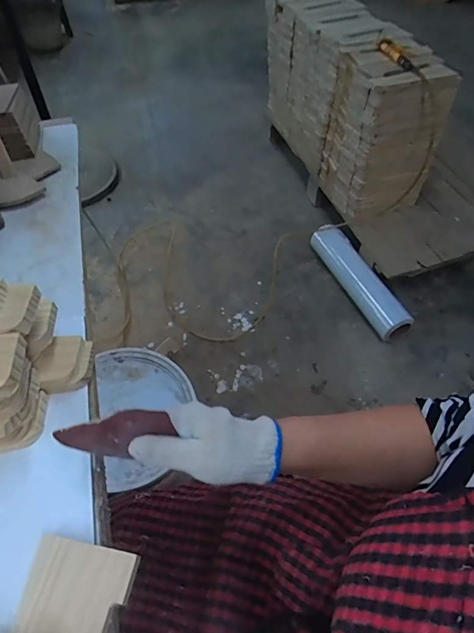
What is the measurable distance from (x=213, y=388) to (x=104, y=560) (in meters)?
0.852

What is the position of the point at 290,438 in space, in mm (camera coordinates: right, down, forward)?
(46, 104, 348)

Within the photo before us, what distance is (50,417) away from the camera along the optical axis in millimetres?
409

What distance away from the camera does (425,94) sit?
44.41 inches

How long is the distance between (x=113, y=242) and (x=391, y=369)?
1.041 m

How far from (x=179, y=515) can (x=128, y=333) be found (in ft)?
2.897

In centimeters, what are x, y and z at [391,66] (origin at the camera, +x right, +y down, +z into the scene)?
(41.8, -67.7, 111.0)

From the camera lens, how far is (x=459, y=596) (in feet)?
0.679

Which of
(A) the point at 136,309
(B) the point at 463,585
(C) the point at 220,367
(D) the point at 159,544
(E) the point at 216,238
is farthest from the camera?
(E) the point at 216,238

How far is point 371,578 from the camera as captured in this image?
25.9 centimetres

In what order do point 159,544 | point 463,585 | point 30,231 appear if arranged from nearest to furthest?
point 463,585 → point 159,544 → point 30,231

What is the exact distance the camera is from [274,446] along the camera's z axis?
34.2 centimetres

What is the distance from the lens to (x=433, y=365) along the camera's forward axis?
3.938 feet

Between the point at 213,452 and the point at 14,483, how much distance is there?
19.5 cm

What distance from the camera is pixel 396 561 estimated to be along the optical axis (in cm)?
25.3

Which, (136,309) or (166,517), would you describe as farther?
(136,309)

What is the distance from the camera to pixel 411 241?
1.365 m

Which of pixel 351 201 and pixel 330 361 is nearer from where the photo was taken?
pixel 330 361

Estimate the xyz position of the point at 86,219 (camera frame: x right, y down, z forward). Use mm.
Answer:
(-501, -324, 1384)

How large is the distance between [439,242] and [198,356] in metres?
0.885

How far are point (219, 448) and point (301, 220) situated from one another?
4.365 ft

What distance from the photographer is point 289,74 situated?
1527 mm

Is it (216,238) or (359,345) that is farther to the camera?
(216,238)
